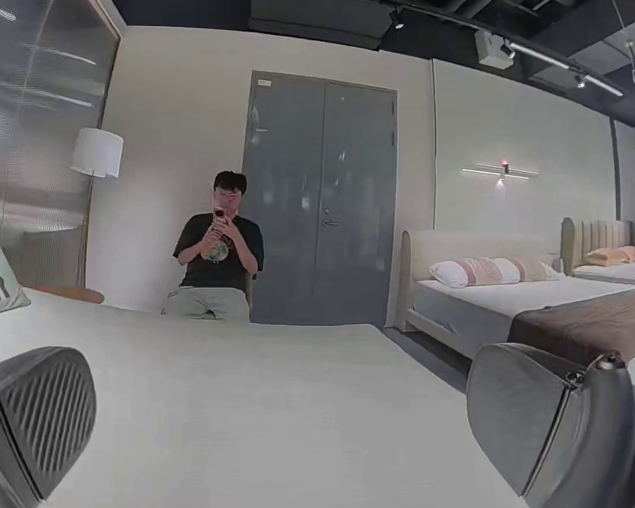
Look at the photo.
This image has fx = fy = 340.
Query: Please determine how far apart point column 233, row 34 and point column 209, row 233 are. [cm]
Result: It's about 218.8 cm.
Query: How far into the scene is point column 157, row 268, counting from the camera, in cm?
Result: 273.7 cm.
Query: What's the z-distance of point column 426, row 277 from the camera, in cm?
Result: The depth is 301.9 cm.
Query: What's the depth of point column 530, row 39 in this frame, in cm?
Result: Somewhere near 330.1 cm.
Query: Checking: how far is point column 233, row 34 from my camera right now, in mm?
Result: Point column 233, row 34 sits about 2717 mm away.
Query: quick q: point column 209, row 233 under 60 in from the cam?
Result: Nope.
